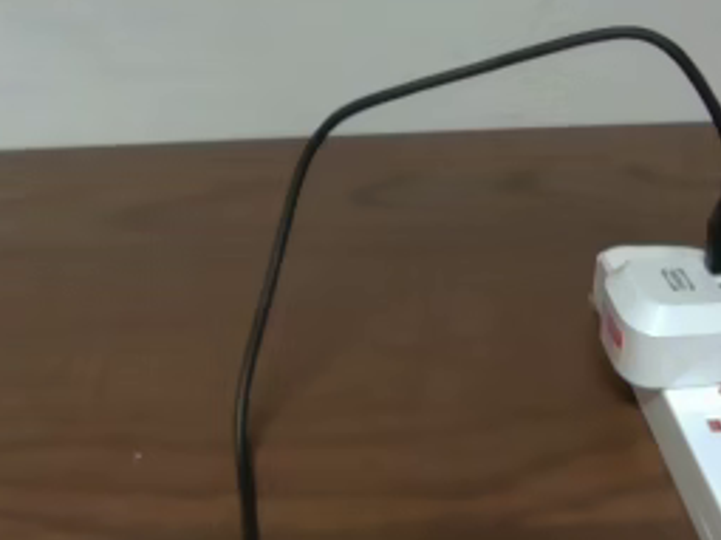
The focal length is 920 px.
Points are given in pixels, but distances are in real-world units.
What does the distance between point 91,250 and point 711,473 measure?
0.337m

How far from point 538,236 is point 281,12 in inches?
8.79

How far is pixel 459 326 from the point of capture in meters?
0.424

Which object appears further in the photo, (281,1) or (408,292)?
(281,1)

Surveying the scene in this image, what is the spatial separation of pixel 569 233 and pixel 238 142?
239mm

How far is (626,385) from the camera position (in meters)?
0.381

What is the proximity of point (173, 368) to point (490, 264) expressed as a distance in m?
0.169

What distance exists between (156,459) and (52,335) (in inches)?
4.34

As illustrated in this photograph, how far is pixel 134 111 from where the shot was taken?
2.002ft

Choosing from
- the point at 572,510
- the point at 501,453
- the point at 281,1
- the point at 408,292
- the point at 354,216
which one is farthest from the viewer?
the point at 281,1

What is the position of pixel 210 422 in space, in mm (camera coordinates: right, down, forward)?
(-61, 62, 374)

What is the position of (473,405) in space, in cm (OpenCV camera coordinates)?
(4.6, 5.6, 37.5)

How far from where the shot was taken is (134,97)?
1.987 feet

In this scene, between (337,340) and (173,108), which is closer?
(337,340)

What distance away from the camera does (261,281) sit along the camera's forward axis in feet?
1.530

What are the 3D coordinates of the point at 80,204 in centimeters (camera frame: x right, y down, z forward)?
(-16.6, -3.9, 54.8)

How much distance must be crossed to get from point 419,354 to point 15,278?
220 millimetres

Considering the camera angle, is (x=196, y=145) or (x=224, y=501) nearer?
(x=224, y=501)

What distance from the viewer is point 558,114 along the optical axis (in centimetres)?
62.7

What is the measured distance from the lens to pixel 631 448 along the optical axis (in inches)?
13.74

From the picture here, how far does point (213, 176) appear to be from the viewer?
57.6 cm

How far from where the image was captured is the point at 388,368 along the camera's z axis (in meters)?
0.399

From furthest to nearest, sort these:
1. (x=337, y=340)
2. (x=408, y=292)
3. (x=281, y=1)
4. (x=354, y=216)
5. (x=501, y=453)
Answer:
(x=281, y=1), (x=354, y=216), (x=408, y=292), (x=337, y=340), (x=501, y=453)
